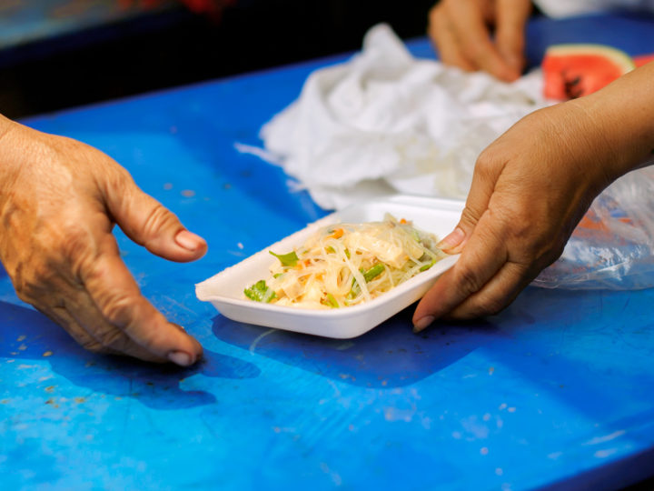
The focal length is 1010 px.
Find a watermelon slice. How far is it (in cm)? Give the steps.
Pixel: (581, 69)
Edges: (543, 76), (631, 59)
Span in the image = sqrt((631 - 543)^2 + (76 - 59)^2) = 90 px
True span ≈ 9.4 cm
Depth = focal length * true span / span in the image = 1010 * 9.4 / 90 = 105.5 cm
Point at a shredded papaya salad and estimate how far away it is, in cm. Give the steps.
Pixel: (348, 265)
Edges: (244, 292), (437, 239)
Span in the image = sqrt((437 - 244)^2 + (292 - 239)^2) = 200 px
True span ≈ 14.2 cm
Depth = focal length * true span / span in the image = 1010 * 14.2 / 200 = 71.7 cm
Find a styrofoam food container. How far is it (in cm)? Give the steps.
Pixel: (333, 317)
Edges: (221, 312), (457, 221)
Span in the image = sqrt((457 - 221)^2 + (312 - 221)^2) = 253 px
True span ≈ 17.7 cm
Depth = focal length * true span / span in the image = 1010 * 17.7 / 253 = 70.7 cm
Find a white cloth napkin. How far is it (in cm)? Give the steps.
Pixel: (392, 125)
Edges: (259, 153), (542, 101)
Span in the image = sqrt((542 - 259)^2 + (153 - 101)^2) = 288 px
True span ≈ 27.6 cm
Depth = focal length * true span / span in the image = 1010 * 27.6 / 288 = 96.8 cm
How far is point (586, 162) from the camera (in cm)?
69.3
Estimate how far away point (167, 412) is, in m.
0.668
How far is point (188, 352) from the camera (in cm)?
67.7
